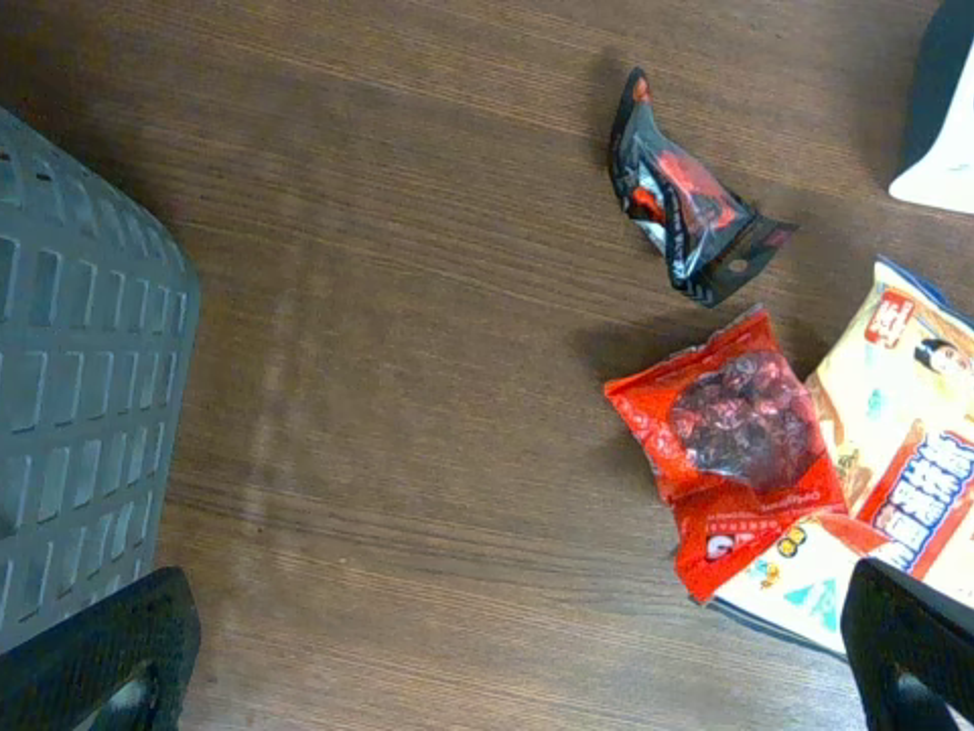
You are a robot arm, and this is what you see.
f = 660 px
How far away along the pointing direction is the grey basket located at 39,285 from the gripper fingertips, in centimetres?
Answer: 14 cm
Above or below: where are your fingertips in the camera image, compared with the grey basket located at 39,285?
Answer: Below
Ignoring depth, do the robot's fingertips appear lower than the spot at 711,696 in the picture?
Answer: No
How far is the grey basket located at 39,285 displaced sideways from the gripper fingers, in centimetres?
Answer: Left 16 cm
